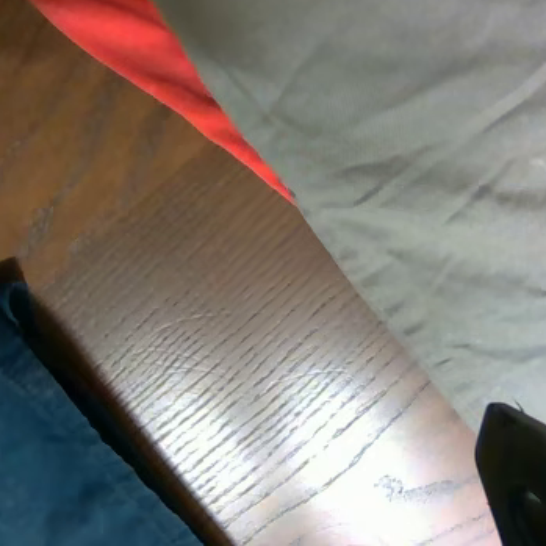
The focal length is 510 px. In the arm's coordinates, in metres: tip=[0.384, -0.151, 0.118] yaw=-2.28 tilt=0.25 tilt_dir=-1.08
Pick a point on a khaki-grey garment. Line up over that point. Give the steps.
Khaki-grey garment: at (484, 121)
Spot straight below the gripper: (197, 287)
Offset right in the image ≈ 0.109 m
Offset up in the image ≈ 0.068 m
Image right, in the arm's axes = (cos(yaw), sin(yaw)) = (cos(-2.28), sin(-2.28)) = (-0.651, -0.759)
Image up, in the arm's axes = (-sin(yaw), cos(yaw)) = (0.759, -0.651)
Move = offset right · image right + offset up · image up = 0.109 · (-0.651, -0.759) + 0.068 · (0.759, -0.651) = (-0.019, -0.127) m
New position = tip + move = (0.384, -0.151) + (-0.019, -0.127) = (0.365, -0.278) m
Length of the move = √((-0.019)² + (-0.127)²) = 0.128 m
Lined up already (within 0.02 m)? 0.128 ≥ 0.02, so no
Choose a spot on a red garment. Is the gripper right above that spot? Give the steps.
Red garment: at (105, 14)
Spot straight below the gripper: (197, 287)
Offset right in the image ≈ -0.033 m
Offset up in the image ≈ 0.105 m
Image right, in the arm's axes = (cos(yaw), sin(yaw)) = (cos(-2.28), sin(-2.28)) = (-0.651, -0.759)
Image up, in the arm's axes = (-sin(yaw), cos(yaw)) = (0.759, -0.651)
Move = offset right · image right + offset up · image up = -0.033 · (-0.651, -0.759) + 0.105 · (0.759, -0.651) = (0.101, -0.043) m
New position = tip + move = (0.384, -0.151) + (0.101, -0.043) = (0.485, -0.194) m
Length of the move = √(0.101² + (-0.043)²) = 0.110 m
Lined up (within 0.02 m)? 0.110 ≥ 0.02, so no
